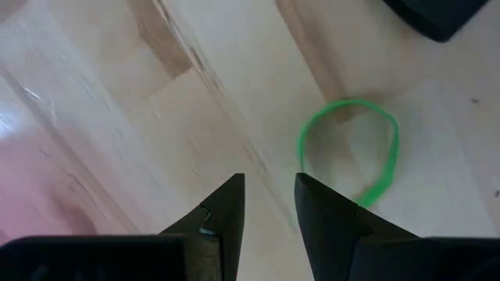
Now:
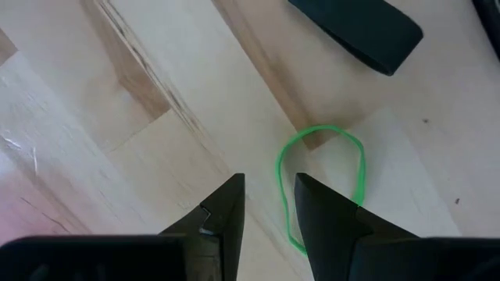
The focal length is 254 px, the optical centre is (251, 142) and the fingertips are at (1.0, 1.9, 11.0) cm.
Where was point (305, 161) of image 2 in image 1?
[331, 136]
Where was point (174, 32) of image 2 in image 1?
out of view
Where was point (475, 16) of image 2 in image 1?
out of view
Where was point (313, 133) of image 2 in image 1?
[344, 106]
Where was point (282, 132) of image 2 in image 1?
[310, 103]
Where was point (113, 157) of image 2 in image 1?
[131, 115]
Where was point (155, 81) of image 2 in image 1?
[177, 35]
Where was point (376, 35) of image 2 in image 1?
out of view
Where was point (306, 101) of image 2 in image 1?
[340, 69]
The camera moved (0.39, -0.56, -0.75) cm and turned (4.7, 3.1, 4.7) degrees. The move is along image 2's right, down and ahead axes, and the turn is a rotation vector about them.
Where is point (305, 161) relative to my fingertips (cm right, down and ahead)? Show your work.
Match in image 1: (331, 136)
Lens distortion: small
Corrected for the turn = (331, 136) rotated by (-4.7, -3.1, -4.7) degrees = (316, 151)
Disparity in x = 316 − 305 = 11 px
Pixels from centre = 316 − 251 = 65 px
Depth = (focal length × move right − pixels from centre × move ahead) ÷ disparity = (254 × 0.39 − 65 × (-0.75)) ÷ 11 = (99.06 − (-48.75)) ÷ 11 = 147.81 ÷ 11 = 13.4 cm
Right of the camera = (x − centre x) × depth ÷ focal length = (305 − 251) × 13.4 ÷ 254 = 2.8 cm
Down from the camera = (y − centre y) × depth ÷ focal length = (161 − 142) × 13.4 ÷ 254 = 1.0 cm
From the fingertips = (right, down, depth) − fingertips = (2.8, 1.0, 13.4) − (1.0, 1.9, 11.0) = (1.8, -0.9, 2.4) cm
Is that point where the fingertips would close? no
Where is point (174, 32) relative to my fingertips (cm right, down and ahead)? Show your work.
Match in image 1: out of view, so can't triangulate
Estimated depth ≈ 11.4 cm
Right of the camera = (x − centre x) × depth ÷ focal length = (174 − 251) × 11.4 ÷ 254 = -3.5 cm
Down from the camera = (y − centre y) × depth ÷ focal length = (32 − 142) × 11.4 ÷ 254 = -4.9 cm
From the fingertips = (right, down, depth) − fingertips = (-3.5, -4.9, 11.4) − (1.0, 1.9, 11.0) = (-4.5, -6.8, 0.4) cm
Is that point where the fingertips would close? no
